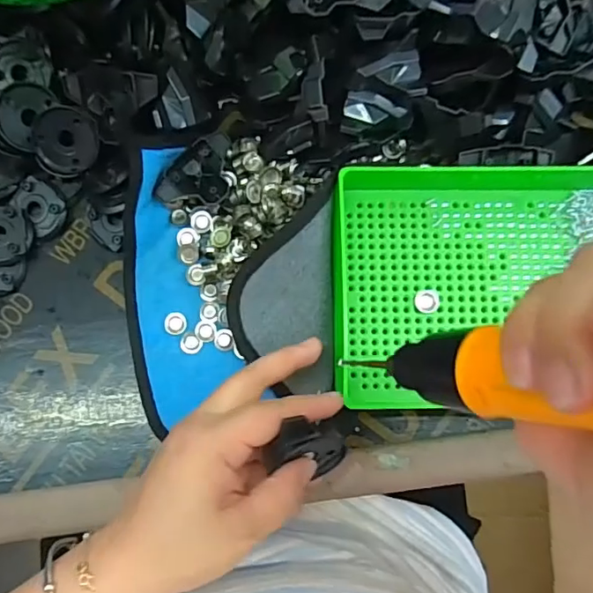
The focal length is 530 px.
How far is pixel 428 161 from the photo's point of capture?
0.398 meters

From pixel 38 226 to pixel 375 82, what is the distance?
23.8 centimetres

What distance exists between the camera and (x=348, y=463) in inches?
13.30

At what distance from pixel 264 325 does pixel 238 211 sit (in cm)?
7.8

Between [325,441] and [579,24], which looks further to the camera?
[579,24]

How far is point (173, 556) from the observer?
234mm

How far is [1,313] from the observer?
0.339 metres

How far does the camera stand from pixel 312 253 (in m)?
0.335

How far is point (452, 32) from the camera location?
35.2 cm

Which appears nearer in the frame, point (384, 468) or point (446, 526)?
point (384, 468)

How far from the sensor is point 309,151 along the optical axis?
353 millimetres

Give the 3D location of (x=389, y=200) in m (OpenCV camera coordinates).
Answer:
(0.058, -0.063, 0.370)

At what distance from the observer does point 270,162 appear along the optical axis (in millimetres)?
359

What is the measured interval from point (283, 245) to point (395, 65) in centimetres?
12.3

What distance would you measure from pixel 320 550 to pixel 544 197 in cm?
27.9

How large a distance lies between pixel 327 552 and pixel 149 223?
0.836ft

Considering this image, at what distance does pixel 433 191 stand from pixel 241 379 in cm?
19.0

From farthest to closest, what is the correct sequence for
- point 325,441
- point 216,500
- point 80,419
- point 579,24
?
point 579,24, point 80,419, point 325,441, point 216,500

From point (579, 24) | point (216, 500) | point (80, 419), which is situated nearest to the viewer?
point (216, 500)

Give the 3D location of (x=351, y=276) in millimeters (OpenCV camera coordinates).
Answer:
(33, -12, 357)

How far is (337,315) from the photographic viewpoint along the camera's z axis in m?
0.350

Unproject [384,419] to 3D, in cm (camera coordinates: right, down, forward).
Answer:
(5.5, 8.3, 35.9)

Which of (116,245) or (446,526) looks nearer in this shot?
(116,245)
